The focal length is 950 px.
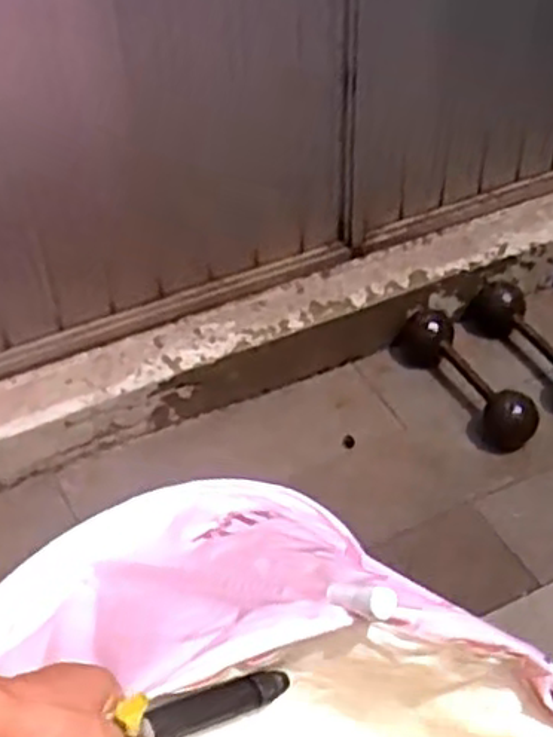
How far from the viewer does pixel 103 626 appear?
2.769ft

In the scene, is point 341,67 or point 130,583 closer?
point 130,583

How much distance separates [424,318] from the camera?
1.81m

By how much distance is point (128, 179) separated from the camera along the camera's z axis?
1.52 meters

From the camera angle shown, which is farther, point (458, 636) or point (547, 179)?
point (547, 179)

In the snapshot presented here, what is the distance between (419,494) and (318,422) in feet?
0.74

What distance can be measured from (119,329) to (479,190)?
0.77 meters

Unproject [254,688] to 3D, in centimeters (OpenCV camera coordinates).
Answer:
(-1.6, 22.4, 63.9)

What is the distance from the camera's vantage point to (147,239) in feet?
5.29

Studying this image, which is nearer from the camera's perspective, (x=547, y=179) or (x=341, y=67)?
(x=341, y=67)

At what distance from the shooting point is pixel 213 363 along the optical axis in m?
1.70

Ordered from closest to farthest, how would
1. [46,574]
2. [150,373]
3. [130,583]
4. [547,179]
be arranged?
1. [130,583]
2. [46,574]
3. [150,373]
4. [547,179]

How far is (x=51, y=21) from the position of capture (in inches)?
51.71

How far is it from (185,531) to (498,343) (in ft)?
3.00

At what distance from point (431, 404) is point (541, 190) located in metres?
0.54

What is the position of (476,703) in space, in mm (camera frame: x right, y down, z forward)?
(175, 292, 785)

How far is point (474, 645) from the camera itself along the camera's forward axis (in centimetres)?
68.7

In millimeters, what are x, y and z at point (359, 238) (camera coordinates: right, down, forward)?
(158, -235, 1853)

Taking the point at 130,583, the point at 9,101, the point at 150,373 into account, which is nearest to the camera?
the point at 130,583

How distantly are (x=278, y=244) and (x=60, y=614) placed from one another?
87.3 cm

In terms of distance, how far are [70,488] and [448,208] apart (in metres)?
0.92

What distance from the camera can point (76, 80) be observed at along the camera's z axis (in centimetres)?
138.1

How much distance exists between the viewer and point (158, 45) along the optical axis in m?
1.34
